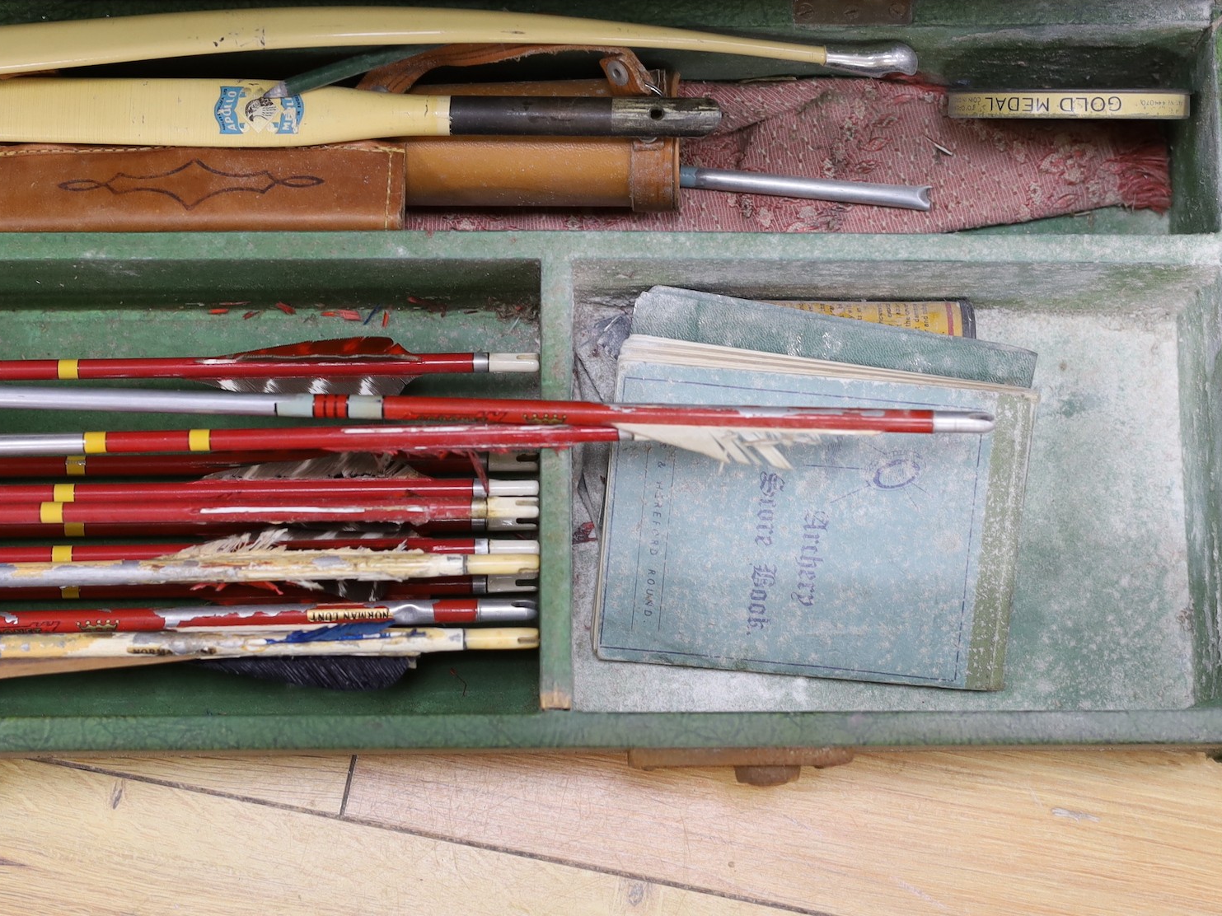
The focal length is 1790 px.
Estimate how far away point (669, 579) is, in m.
0.753
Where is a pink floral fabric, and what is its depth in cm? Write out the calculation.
Location: (875, 153)
Edge pixels: (405, 217), (1163, 148)
Size in the image = √((1163 − 405)² + (217 − 148)²) = 761 px
Actual size ≈ 34.3 cm
Distance from the camera = focal length × actual size / size in the image = 1790 × 34.3 / 761 = 80.7 cm
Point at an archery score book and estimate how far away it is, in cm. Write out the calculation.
Location: (814, 529)
Edge pixels: (605, 518), (1013, 539)
Size in the image = √((1013 − 605)² + (539 − 518)²) = 409 px
Actual size ≈ 17.2 cm
Distance from the camera = focal length × actual size / size in the image = 1790 × 17.2 / 409 = 75.3 cm
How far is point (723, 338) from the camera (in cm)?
76.3
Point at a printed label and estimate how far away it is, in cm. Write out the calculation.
Location: (1069, 104)
Edge pixels: (948, 104), (1188, 105)
Size in the image = √((1188 − 948)² + (105 − 104)²) = 240 px
Actual size ≈ 10.3 cm
Distance from the camera = focal length × actual size / size in the image = 1790 × 10.3 / 240 = 76.8 cm
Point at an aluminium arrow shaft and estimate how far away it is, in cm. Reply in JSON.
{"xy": [179, 644], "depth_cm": 71.1}
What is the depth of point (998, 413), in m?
0.745
